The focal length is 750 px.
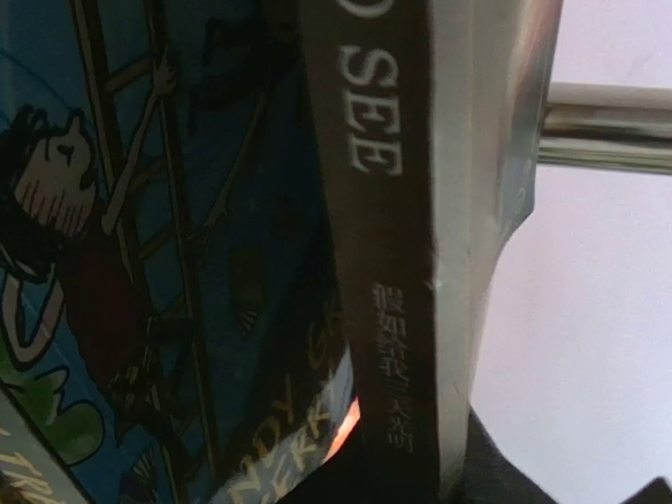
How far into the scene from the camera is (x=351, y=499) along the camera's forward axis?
0.300 ft

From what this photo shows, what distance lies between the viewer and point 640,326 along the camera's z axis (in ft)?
2.837

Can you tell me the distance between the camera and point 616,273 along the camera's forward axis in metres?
0.858

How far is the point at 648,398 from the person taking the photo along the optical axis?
88.5 cm

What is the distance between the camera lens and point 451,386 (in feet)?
0.273

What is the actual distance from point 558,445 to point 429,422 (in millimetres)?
932

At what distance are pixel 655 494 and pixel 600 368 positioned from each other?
1.332 feet

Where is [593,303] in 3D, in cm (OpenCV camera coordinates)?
(31.3, 6.2, 87.7)

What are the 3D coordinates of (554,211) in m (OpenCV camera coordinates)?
(0.258, -0.048, 0.862)

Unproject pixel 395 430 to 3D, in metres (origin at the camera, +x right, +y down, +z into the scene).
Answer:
(0.007, 0.022, 0.089)

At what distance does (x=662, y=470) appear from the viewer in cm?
90.4

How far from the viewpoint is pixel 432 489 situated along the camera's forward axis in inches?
3.69

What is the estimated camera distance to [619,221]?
0.840 meters

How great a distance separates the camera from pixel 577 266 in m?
0.870
